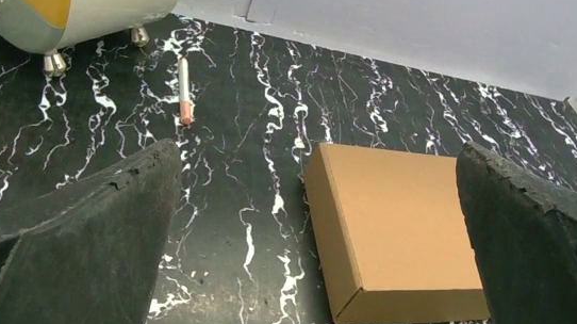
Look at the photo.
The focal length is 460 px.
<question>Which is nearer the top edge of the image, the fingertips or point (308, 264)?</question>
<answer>the fingertips</answer>
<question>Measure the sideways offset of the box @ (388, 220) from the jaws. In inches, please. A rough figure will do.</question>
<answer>right by 3 inches</answer>
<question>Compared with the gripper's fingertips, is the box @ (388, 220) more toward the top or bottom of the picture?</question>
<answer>bottom</answer>
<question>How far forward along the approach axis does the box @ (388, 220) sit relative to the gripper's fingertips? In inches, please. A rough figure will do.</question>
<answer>5 inches</answer>
